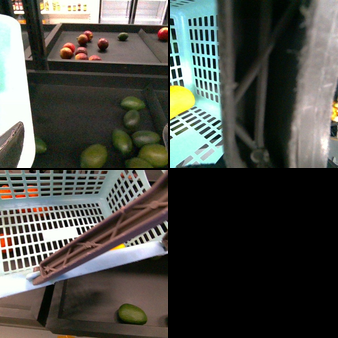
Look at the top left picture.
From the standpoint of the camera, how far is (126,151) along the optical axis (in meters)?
0.502

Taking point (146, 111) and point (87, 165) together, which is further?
point (146, 111)

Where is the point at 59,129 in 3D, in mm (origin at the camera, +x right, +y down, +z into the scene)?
(-90, 165, 599)

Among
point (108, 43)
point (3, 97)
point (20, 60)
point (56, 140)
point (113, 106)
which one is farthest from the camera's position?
point (108, 43)

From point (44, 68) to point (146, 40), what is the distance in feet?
2.609

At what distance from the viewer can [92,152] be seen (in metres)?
0.479

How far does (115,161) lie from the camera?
50.0 cm

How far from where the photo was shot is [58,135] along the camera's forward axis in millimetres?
578

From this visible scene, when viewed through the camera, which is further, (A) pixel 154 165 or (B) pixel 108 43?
(B) pixel 108 43

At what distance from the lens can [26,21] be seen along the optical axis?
753 mm

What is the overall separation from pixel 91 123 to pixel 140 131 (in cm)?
17.5

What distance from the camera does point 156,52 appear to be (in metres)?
1.088

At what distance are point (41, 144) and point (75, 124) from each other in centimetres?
15.7

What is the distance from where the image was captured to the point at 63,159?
0.502 meters

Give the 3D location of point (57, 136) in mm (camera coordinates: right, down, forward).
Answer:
(-92, 181, 574)

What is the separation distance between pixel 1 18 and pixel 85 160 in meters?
0.399

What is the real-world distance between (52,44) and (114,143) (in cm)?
84.7

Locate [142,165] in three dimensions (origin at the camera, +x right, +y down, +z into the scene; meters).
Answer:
(0.153, 0.213, 0.433)

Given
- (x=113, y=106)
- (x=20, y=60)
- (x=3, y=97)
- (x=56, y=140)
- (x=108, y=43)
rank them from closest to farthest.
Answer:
(x=20, y=60)
(x=3, y=97)
(x=56, y=140)
(x=113, y=106)
(x=108, y=43)

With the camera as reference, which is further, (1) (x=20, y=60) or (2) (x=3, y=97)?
(2) (x=3, y=97)

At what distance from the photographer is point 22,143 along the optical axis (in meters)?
0.097

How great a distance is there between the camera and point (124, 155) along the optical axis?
507 mm

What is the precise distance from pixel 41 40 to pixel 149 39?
810 mm
